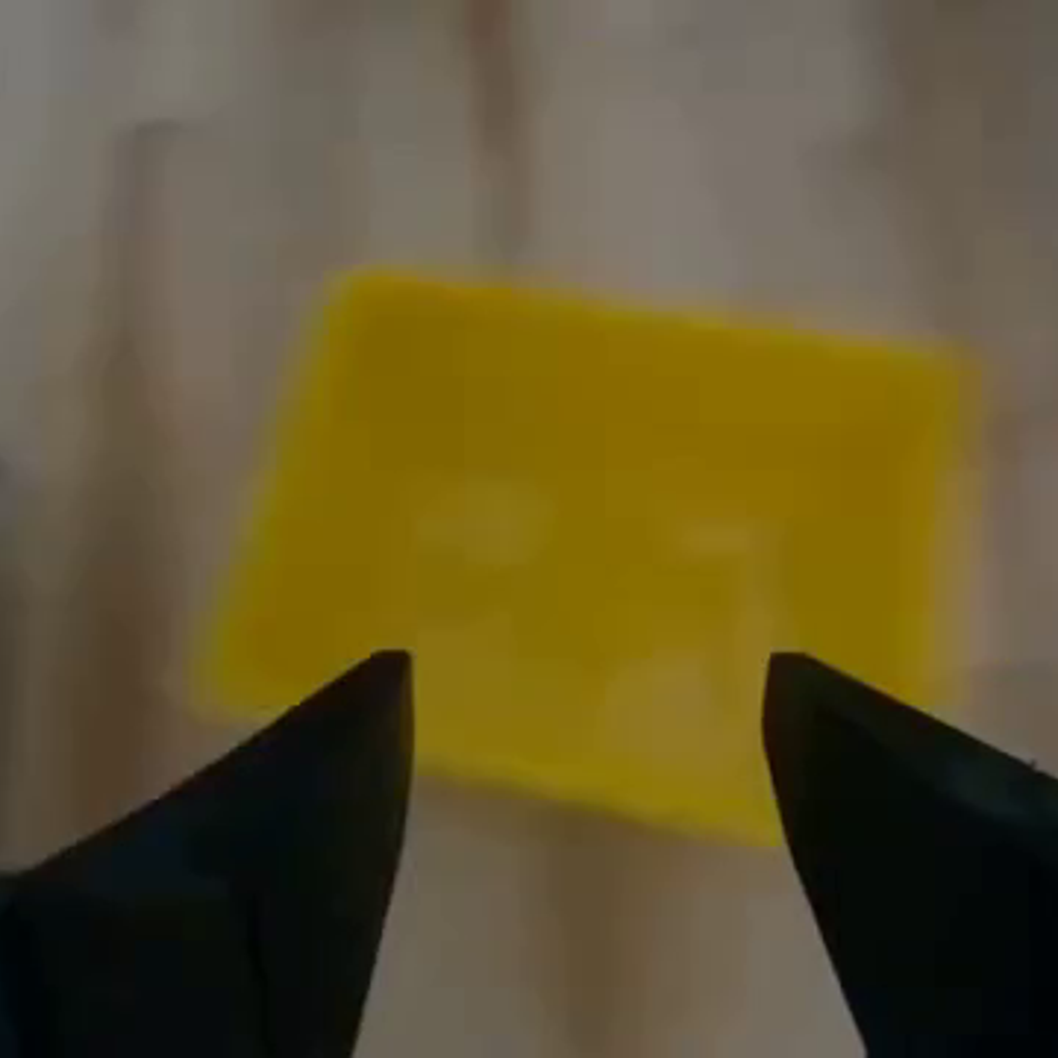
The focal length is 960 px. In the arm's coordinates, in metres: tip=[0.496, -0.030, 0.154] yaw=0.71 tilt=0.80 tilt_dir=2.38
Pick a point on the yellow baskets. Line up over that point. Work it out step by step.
Yellow baskets: pixel (601, 530)
Where the gripper would land: (626, 870)
Offset right in the image ≈ -0.003 m
Offset up in the image ≈ 0.096 m
Image right, in the arm's axes = (cos(yaw), sin(yaw)) = (cos(0.71), sin(0.71)) = (0.758, 0.652)
Image up, in the arm's axes = (-sin(yaw), cos(yaw)) = (-0.652, 0.758)
Move = offset right × image right + offset up × image up = -0.003 × (0.758, 0.652) + 0.096 × (-0.652, 0.758) = (-0.065, 0.071) m
New position = tip + move = (0.496, -0.030) + (-0.065, 0.071) = (0.431, 0.041) m
Length of the move = √((-0.065)² + 0.071²) = 0.096 m
Lined up before moving (within 0.02 m)? 0.096 ≥ 0.02, so no
